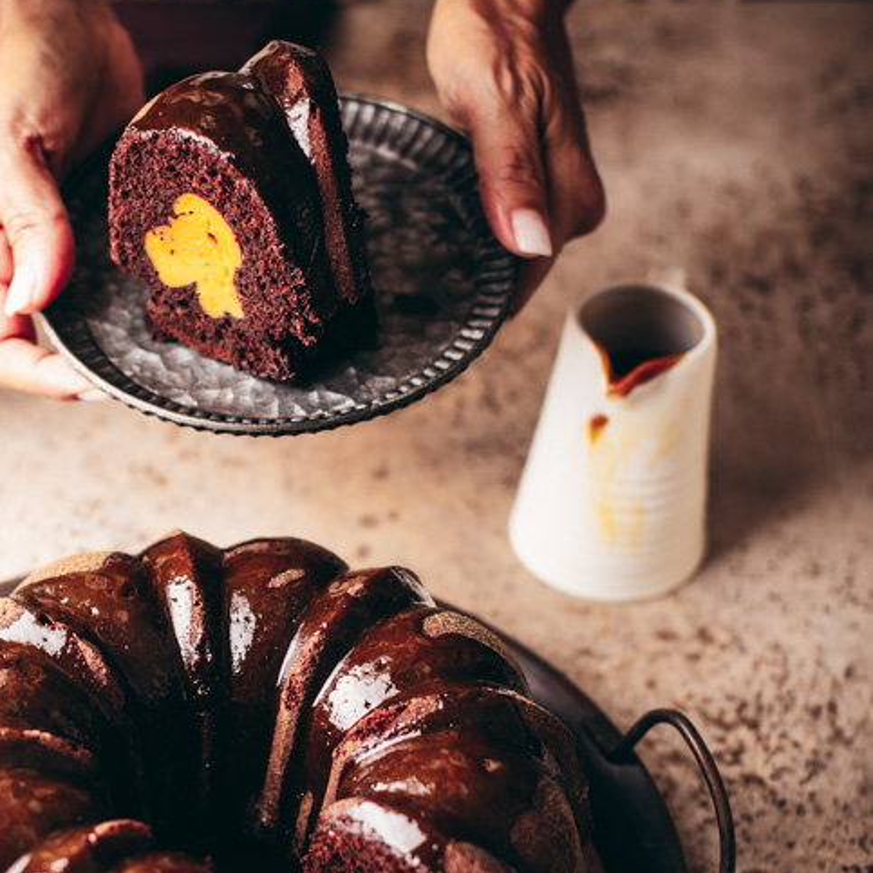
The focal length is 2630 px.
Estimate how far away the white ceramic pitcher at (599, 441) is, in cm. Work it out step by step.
Edges: (625, 283), (607, 601)
True size ≈ 10.7 cm
Size in pixels = √((625 - 607)² + (601 - 283)²) = 319 px
Distance from the camera = focal length · true size / size in pixels = 2630 · 10.7 / 319 = 88.2 cm
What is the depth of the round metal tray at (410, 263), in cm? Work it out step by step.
Edges: (46, 307), (510, 305)
True size ≈ 14.7 cm
Size in pixels = √((510 - 46)² + (307 - 305)²) = 464 px
Distance from the camera = focal length · true size / size in pixels = 2630 · 14.7 / 464 = 83.3 cm
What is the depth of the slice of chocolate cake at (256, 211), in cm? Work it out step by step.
Edges: (275, 41), (275, 381)
True size ≈ 10.3 cm
Size in pixels = 381 - 41 = 340 px
Distance from the camera = focal length · true size / size in pixels = 2630 · 10.3 / 340 = 79.7 cm
